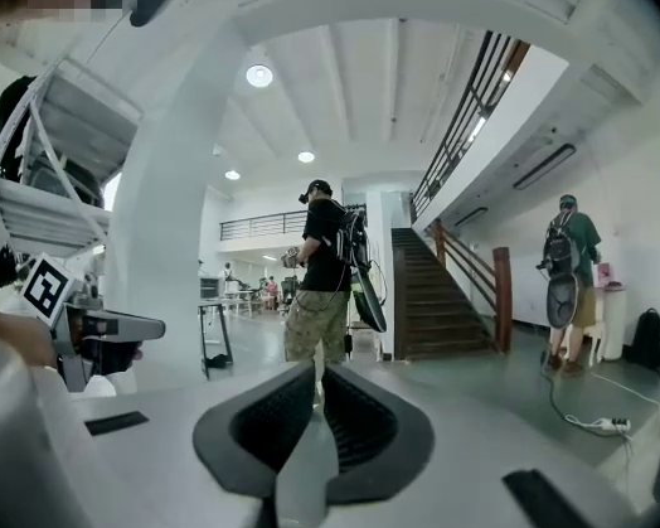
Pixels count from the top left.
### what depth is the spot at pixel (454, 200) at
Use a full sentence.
The distance between the lens and the spot at pixel (454, 200) is 3.19 m.

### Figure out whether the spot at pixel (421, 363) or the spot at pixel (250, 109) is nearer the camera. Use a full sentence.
In the comparison between the spot at pixel (250, 109) and the spot at pixel (421, 363), the closer to the camera is the spot at pixel (421, 363).

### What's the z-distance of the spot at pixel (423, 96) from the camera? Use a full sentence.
The estimated depth of the spot at pixel (423, 96) from the camera is 4.22 m.

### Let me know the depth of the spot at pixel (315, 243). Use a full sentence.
The camera is separated from the spot at pixel (315, 243) by 1.32 m.

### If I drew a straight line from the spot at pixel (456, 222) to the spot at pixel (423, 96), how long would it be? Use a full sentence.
From the spot at pixel (456, 222) to the spot at pixel (423, 96) it is 3.92 m.

